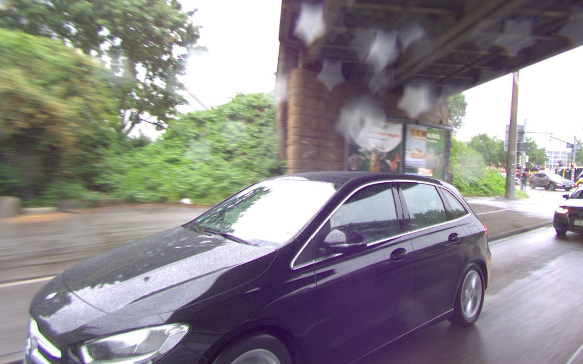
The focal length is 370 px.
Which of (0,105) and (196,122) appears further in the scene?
(196,122)

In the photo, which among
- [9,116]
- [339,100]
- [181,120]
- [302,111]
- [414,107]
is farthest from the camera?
[181,120]

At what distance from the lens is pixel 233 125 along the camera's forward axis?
730 inches

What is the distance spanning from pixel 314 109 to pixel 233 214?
10075mm

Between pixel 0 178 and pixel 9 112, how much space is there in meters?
1.68

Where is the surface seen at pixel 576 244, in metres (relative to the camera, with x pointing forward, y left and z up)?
(8.01, -6.29, -1.33)

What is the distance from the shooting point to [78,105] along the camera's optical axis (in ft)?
32.8

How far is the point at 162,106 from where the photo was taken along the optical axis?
97.3 ft

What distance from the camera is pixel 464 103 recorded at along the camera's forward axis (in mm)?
49973

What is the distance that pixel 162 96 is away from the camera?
82.4ft

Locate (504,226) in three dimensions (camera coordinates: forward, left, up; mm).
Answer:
(10195, -5968, -1191)

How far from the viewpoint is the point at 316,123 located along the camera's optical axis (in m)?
13.3

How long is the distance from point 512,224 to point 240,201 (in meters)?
9.68

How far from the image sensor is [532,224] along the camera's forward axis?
10.7 meters

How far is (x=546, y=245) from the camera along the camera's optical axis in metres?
7.93

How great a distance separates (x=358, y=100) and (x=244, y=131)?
663cm

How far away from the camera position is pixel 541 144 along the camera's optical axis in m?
73.2

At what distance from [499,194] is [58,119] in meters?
22.3

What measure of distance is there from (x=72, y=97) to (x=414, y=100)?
13748mm

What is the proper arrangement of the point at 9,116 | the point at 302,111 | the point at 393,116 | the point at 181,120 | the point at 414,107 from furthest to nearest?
the point at 181,120 > the point at 414,107 > the point at 393,116 > the point at 302,111 > the point at 9,116

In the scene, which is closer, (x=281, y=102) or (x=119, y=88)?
(x=281, y=102)

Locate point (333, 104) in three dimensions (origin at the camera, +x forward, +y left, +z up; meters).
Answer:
(13.81, -1.57, 2.81)

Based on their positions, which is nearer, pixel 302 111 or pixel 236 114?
pixel 302 111
